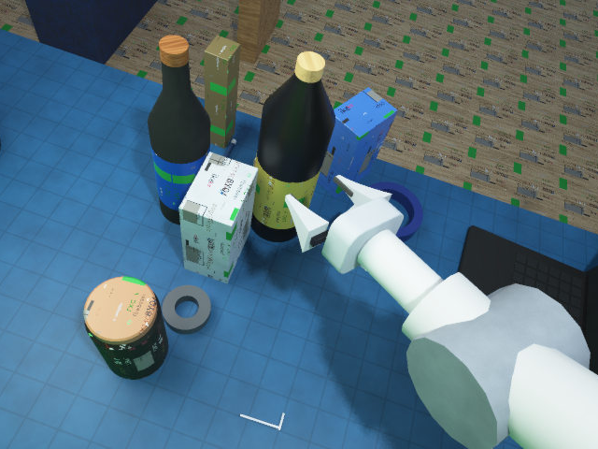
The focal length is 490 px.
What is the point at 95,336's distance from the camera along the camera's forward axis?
492 millimetres

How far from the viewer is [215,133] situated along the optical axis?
31.57 inches

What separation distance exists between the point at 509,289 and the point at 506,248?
1.358 ft

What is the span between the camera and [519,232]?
0.834m

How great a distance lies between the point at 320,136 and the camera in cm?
55.7

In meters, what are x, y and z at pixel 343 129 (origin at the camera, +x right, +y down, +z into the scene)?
(0.063, -0.136, 0.696)

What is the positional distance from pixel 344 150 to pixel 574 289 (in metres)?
0.431

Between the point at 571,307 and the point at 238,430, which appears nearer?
the point at 238,430

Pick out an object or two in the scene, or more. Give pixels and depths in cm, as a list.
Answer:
- hex key (265, 423): 60.6 cm
- bottle (177, 128): 56.9 cm
- box (217, 216): 56.7 cm

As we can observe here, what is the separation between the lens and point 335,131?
71.0 cm

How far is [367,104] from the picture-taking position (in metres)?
0.717

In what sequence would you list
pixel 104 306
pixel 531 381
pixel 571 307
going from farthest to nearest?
1. pixel 571 307
2. pixel 104 306
3. pixel 531 381

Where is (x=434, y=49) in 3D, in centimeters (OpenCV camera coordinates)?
(64.9, -83.8, 232.2)

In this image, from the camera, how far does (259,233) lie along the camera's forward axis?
74.2 cm

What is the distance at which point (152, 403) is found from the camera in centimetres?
60.1

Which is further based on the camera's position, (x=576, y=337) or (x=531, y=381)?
(x=576, y=337)

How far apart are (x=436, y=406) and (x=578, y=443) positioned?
12.0 cm

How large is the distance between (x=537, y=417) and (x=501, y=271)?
1.559ft
